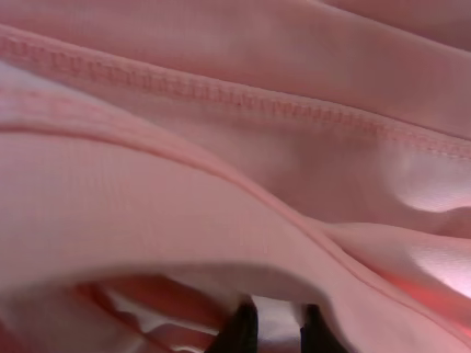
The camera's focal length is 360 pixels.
Compared with the fingertips, the pink cloth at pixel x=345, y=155 sits off to the side by 1.8 centimetres right.
The approach depth from the fingertips to the pink cloth is about 1.1 centimetres.
